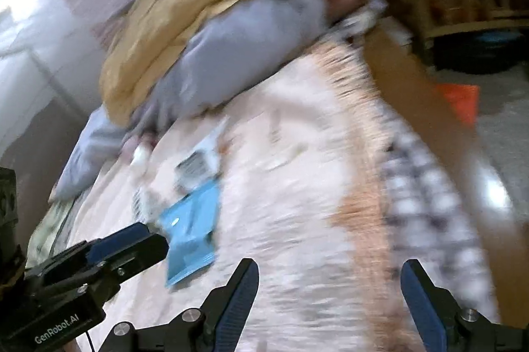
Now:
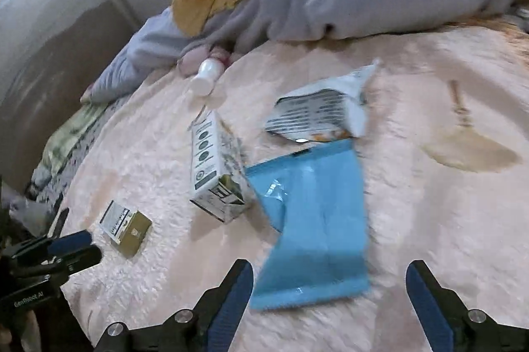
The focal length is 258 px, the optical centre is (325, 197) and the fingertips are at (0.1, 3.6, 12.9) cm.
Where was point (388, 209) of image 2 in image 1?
[228, 212]
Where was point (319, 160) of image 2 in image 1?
[197, 197]
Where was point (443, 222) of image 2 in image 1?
[254, 207]
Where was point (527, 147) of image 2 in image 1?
[314, 136]
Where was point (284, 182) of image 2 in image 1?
[180, 217]
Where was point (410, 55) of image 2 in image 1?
[252, 103]
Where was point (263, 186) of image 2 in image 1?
[170, 223]
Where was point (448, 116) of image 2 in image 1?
[268, 139]
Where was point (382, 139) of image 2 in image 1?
[231, 171]
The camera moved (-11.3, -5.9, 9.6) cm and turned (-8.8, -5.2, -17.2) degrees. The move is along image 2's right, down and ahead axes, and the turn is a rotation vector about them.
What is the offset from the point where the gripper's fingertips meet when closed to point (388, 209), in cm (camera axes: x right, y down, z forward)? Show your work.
Same point in image 1: (228, 212)
Lens distortion: small
With the camera's turn undone = (228, 212) rotated by (8.8, 5.2, 17.2) degrees = (258, 148)
Shift in x = 258 - 388 = -130 px
Pixels from centre = 258 - 325 = -67 px
Depth = (focal length * move right - pixels from centre * move ahead) / shift = (258 * (-11.3) - (-67) * 9.6) / (-130) = (-2915.4 - (-643.2)) / (-130) = -2272.2 / (-130) = 17.5 cm
Right of the camera = (x - centre x) * depth / focal length = (388 - 325) * 17.5 / 258 = 4.3 cm
Down from the camera = (y - centre y) * depth / focal length = (209 - 197) * 17.5 / 258 = 0.8 cm
From the fingertips = (right, down, depth) - fingertips = (4.3, 0.8, 17.5) - (0.1, 3.6, 12.9) = (4.2, -2.8, 4.6) cm
Between the fingers? no
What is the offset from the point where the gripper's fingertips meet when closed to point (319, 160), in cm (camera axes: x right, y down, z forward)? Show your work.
Same point in image 1: (197, 197)
Lens distortion: too large to triangulate
Estimated depth ≈ 19.7 cm
Right of the camera = (x - centre x) * depth / focal length = (319 - 325) * 19.7 / 258 = -0.5 cm
Down from the camera = (y - centre y) * depth / focal length = (160 - 197) * 19.7 / 258 = -2.8 cm
From the fingertips = (right, down, depth) - fingertips = (-0.5, -2.8, 19.7) - (0.1, 3.6, 12.9) = (-0.6, -6.4, 6.8) cm
Between the fingers? no
